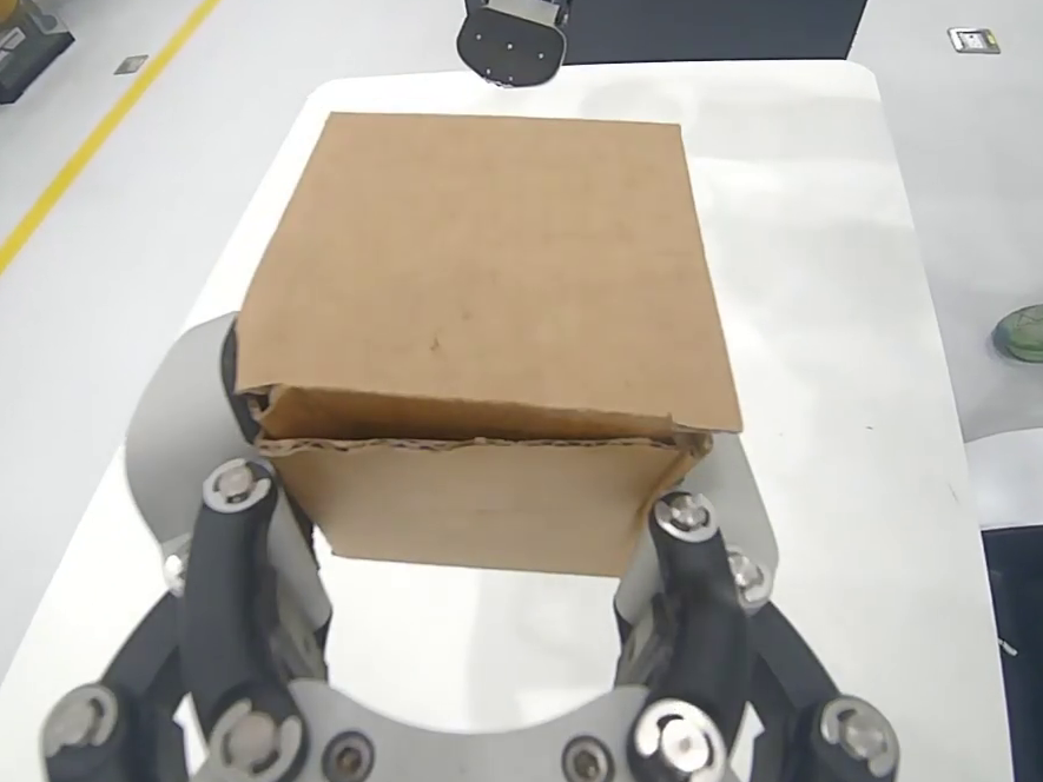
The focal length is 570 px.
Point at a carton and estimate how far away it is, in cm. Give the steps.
Position in the image: (488, 271)
Endpoints: (238, 333), (729, 353)
Size in pixels = √((729 − 238)² + (353 − 333)²) = 491 px
Physical size ≈ 7.9 cm
Distance from the camera = focal length × physical size ÷ size in pixels = 570 × 7.9 ÷ 491 = 9.2 cm
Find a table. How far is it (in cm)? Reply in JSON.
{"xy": [825, 326], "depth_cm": 39.1}
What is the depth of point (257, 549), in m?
0.081
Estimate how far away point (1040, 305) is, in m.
1.032
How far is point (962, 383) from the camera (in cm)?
103.0
